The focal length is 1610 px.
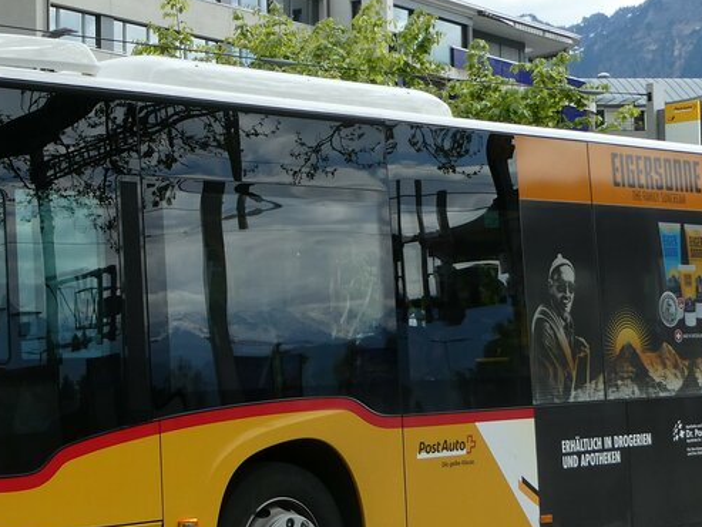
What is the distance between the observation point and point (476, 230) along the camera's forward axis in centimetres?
993

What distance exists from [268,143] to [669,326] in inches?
151

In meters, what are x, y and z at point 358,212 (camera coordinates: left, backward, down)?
(-0.04, -9.21, -0.29)

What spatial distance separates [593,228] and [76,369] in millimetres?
4421

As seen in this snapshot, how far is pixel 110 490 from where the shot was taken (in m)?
7.68

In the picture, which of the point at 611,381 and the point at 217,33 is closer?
the point at 611,381

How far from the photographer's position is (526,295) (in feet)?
33.6

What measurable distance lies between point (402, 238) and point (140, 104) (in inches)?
78.6

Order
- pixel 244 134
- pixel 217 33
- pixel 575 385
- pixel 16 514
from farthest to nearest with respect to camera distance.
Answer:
pixel 217 33
pixel 575 385
pixel 244 134
pixel 16 514

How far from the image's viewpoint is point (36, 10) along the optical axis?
58395 mm

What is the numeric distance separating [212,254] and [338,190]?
1.07 metres

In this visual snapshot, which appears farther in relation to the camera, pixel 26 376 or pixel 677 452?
pixel 677 452

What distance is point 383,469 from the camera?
9.04 meters

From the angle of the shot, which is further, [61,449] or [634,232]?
[634,232]

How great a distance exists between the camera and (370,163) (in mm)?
9349

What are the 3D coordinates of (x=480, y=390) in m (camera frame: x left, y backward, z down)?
(-0.78, -9.76, 0.77)

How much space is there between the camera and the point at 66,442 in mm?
7518

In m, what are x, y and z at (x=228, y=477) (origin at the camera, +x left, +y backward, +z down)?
(0.63, -8.24, 1.10)

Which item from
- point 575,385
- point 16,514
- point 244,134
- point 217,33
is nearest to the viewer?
point 16,514

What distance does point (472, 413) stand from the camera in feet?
31.7

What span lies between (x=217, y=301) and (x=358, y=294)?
3.48ft

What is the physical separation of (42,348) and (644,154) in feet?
17.7

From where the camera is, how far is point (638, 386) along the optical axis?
432 inches
